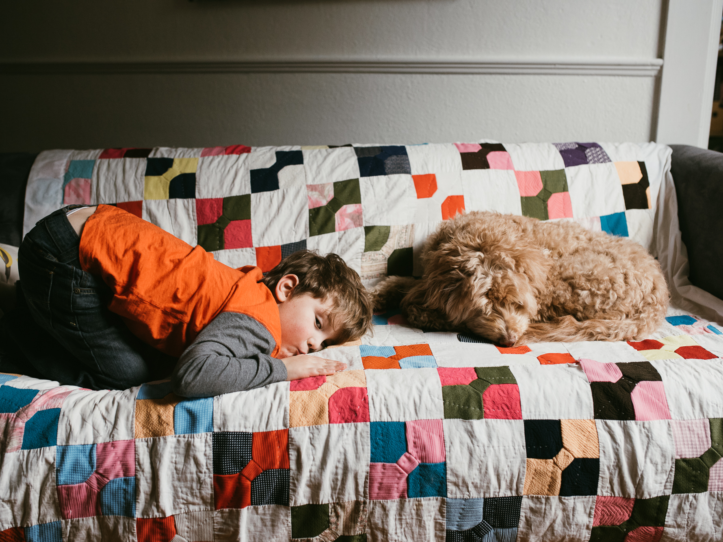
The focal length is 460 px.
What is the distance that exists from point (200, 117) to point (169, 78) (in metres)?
0.23

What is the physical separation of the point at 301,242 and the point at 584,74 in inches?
65.1

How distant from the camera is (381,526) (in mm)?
1011

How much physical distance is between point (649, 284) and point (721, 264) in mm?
439

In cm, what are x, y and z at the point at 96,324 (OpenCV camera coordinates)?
(-65, 13, 111)

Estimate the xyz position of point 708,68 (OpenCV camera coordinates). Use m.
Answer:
(1.67, -0.97, 2.24)

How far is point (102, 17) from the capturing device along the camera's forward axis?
7.27 ft

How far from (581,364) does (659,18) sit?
1.98m

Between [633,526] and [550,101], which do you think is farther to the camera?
[550,101]

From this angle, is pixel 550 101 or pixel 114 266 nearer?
pixel 114 266

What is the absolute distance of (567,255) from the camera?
1492 millimetres

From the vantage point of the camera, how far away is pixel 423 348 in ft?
4.35

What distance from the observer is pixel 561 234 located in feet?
5.11

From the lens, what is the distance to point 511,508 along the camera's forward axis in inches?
40.3

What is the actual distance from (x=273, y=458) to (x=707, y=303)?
156 cm

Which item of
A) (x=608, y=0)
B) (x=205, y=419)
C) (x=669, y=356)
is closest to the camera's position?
(x=205, y=419)

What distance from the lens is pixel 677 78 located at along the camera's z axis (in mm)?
2251

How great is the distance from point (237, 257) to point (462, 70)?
4.68 feet

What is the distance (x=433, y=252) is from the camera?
1483 millimetres

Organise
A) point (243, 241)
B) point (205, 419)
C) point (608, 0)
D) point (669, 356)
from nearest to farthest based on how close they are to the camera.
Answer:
point (205, 419) < point (669, 356) < point (243, 241) < point (608, 0)

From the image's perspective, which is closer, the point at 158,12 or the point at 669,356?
the point at 669,356

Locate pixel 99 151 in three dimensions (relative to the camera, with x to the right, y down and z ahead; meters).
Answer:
(-1.07, -0.49, 1.86)

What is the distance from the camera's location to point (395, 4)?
7.10 ft
